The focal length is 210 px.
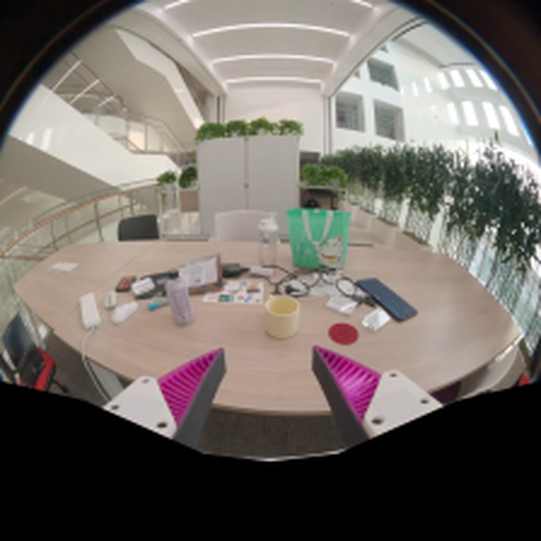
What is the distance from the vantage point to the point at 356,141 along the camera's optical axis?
5518mm

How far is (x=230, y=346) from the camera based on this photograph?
20.77 inches

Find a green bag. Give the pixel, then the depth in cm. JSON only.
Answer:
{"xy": [320, 235], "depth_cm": 87.3}

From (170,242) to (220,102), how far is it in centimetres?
742.8

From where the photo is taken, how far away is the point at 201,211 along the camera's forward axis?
316.8 cm

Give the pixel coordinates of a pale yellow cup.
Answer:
(283, 315)

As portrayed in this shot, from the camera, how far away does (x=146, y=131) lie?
3798 mm

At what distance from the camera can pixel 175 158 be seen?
5.19 m

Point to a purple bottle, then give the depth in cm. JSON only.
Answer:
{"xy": [179, 300], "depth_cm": 55.2}

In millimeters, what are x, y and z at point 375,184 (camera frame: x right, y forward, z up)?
(2049, 3568, 1671)

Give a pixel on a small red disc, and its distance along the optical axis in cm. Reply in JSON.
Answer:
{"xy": [344, 332], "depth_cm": 57.6}

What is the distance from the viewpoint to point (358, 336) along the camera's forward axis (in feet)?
1.82

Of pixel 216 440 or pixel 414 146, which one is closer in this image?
pixel 216 440

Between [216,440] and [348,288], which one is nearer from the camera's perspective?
[348,288]

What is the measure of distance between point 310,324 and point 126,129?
5466 mm

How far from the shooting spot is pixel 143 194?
4064mm

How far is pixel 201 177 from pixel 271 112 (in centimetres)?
516.3

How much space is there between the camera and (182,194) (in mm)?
3120

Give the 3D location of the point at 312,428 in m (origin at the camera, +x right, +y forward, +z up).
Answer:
(0.277, 1.100, -1.079)

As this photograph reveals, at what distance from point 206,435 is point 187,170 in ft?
11.60

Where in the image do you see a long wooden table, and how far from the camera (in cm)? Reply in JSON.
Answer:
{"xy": [242, 358], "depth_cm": 49.2}

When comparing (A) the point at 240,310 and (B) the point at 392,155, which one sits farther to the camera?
(B) the point at 392,155
